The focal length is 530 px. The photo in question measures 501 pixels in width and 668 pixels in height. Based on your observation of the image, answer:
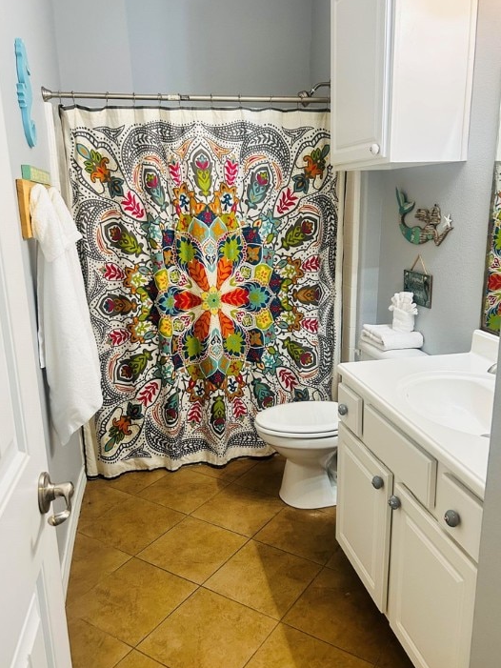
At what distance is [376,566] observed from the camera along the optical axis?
159cm

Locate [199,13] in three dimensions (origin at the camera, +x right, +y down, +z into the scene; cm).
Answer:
(-27, -171, 289)

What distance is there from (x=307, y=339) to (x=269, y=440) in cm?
66

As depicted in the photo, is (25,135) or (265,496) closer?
(25,135)

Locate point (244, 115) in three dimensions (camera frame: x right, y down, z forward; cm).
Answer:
(-3, -101, 249)

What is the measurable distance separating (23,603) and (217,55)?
2.91 metres

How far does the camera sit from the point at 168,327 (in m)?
2.62

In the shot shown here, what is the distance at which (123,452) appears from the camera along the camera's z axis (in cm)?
274

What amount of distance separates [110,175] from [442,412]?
1762 millimetres

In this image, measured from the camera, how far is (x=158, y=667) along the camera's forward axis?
1.63m

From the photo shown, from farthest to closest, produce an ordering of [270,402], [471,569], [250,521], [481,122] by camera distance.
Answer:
[270,402]
[250,521]
[481,122]
[471,569]

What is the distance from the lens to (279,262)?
2.66 m

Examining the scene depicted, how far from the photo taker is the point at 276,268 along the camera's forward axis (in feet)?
8.75

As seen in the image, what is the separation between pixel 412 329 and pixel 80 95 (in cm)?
173

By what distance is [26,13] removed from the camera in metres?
1.97

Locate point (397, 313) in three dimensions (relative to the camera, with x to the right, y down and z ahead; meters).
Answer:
(0.63, -0.09, 2.27)

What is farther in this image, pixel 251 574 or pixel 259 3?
pixel 259 3

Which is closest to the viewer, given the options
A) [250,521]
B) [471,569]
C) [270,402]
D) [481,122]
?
[471,569]

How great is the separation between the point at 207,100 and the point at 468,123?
3.82 feet

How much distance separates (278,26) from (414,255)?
1.67 m

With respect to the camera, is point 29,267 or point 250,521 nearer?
point 29,267

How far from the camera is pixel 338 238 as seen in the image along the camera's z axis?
8.75 feet

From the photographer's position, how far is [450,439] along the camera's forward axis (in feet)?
4.11
